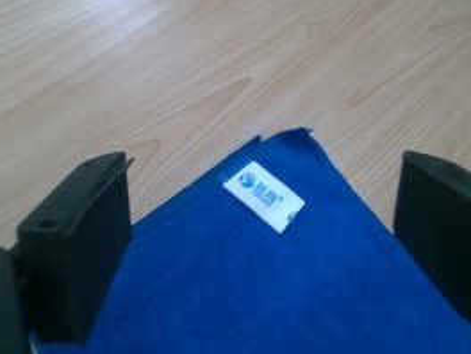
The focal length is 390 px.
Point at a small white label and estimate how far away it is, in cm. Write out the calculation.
Pixel: (259, 190)
Edge pixels: (237, 171), (292, 217)
Span in pixels = √((292 - 237)² + (217 - 171)²) = 72 px
Physical span ≈ 3.5 cm
Depth = focal length × physical span / span in pixels = 390 × 3.5 / 72 = 19.0 cm
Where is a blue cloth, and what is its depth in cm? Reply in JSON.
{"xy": [236, 295], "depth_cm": 16.6}
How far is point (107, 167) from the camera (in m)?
0.09
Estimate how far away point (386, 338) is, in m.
0.17
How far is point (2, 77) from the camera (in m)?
0.21
